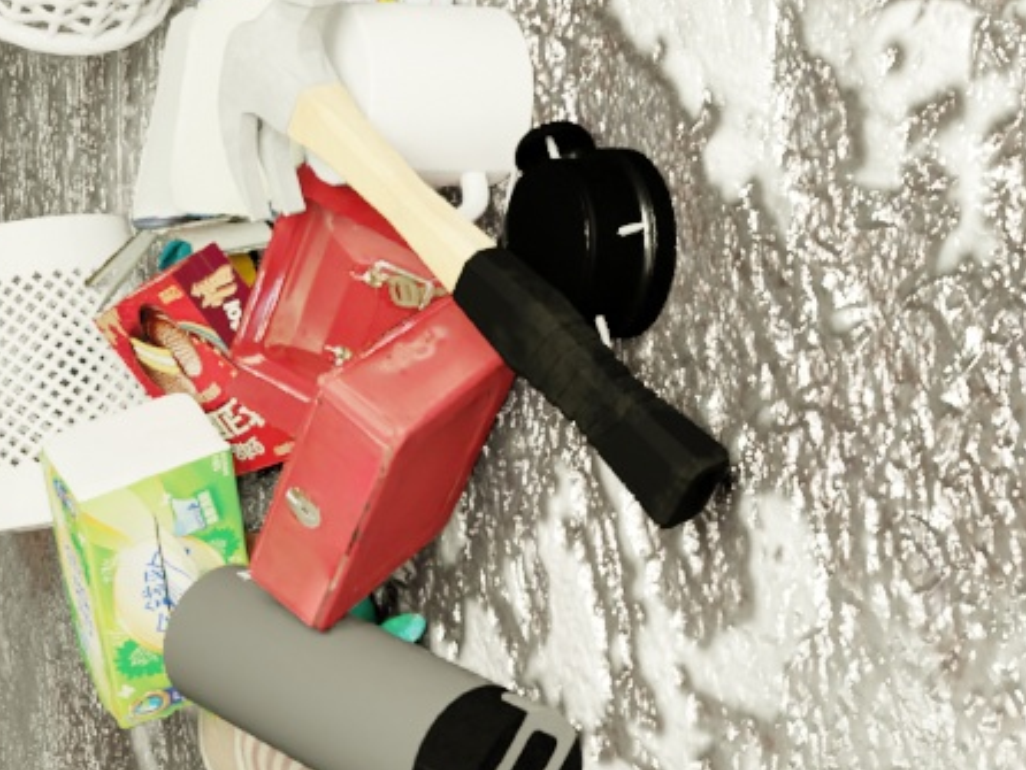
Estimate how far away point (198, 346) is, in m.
1.296
